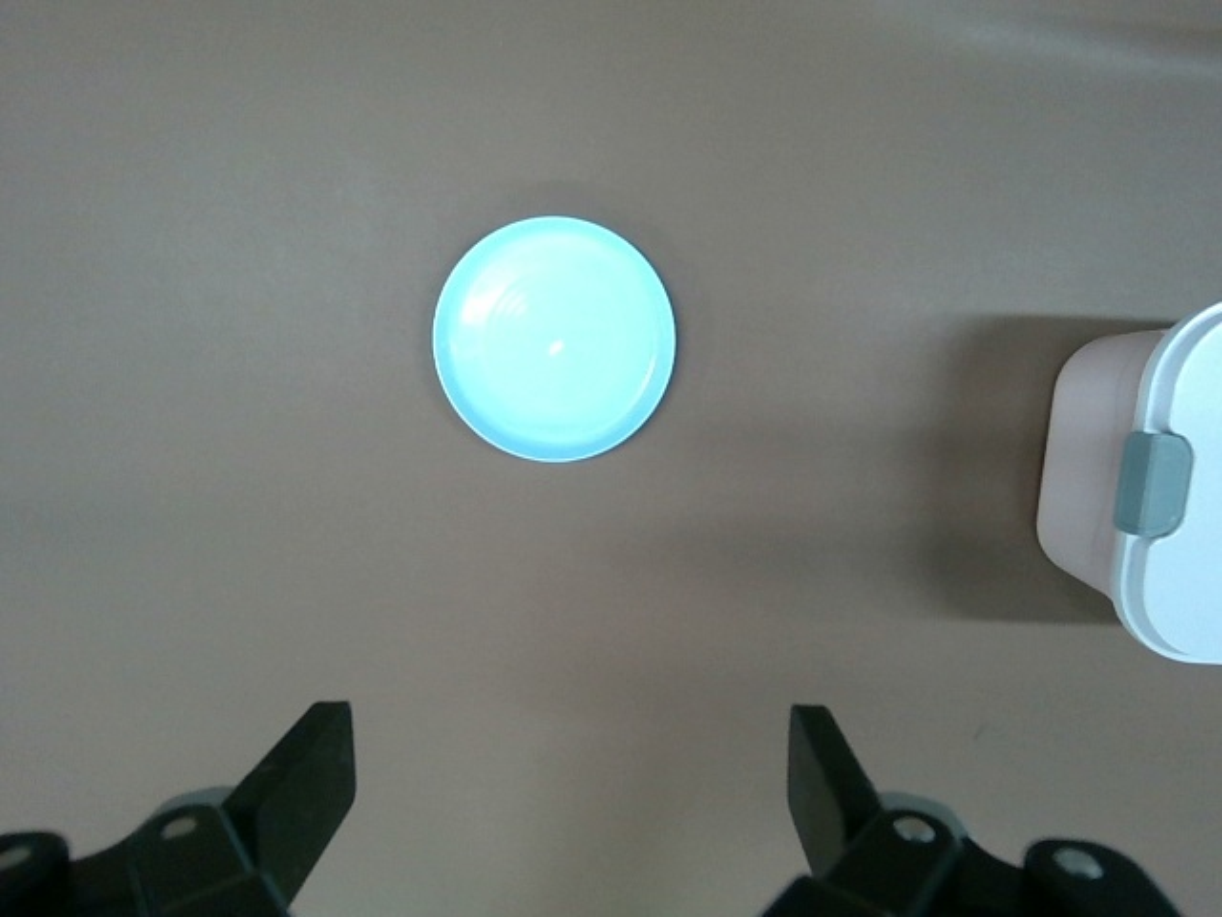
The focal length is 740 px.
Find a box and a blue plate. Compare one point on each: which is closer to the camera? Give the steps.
Box: pixel (1146, 488), depth: about 45.9 cm
Blue plate: pixel (556, 339), depth: about 58.1 cm
Compare the depths: 45.9 < 58.1
Closer: box
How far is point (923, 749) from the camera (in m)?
0.654
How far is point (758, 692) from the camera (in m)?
0.640
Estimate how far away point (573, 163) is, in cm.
56.9
